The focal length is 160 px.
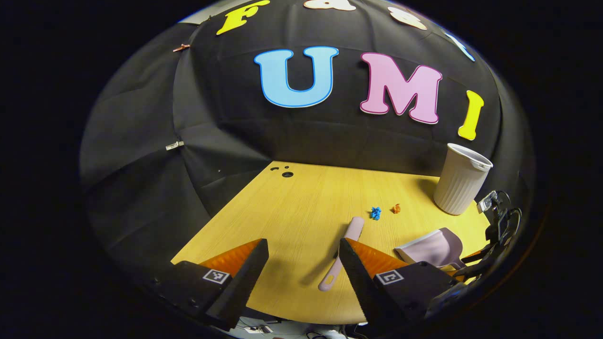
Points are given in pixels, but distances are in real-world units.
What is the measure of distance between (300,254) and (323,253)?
58 mm

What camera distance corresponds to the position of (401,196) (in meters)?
0.51

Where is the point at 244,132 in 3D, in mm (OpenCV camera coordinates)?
(-270, -202, 667)

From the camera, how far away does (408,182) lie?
598mm

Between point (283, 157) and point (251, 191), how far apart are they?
0.26 meters

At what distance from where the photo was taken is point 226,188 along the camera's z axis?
27.97 inches

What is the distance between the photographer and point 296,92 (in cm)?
51.8

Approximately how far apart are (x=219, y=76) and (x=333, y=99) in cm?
53.4

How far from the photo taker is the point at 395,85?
41.5cm

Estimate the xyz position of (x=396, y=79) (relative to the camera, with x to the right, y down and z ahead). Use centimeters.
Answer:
(36.3, -39.6, 39.8)

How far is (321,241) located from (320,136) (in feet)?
1.52

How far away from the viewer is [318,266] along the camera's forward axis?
0.931ft

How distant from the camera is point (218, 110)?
59.9 centimetres

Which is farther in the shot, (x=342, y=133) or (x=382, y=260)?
(x=342, y=133)

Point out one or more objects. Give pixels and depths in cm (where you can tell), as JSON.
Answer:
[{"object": "desktop", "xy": [292, 212], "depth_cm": 46.8}, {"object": "broom", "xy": [353, 230], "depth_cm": 33.5}, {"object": "dustpan", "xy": [433, 248]}, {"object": "bin", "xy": [461, 179]}]

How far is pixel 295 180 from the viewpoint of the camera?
653 millimetres

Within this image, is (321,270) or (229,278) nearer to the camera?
(229,278)

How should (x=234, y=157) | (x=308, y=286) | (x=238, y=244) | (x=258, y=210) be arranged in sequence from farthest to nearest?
(x=234, y=157) → (x=258, y=210) → (x=238, y=244) → (x=308, y=286)
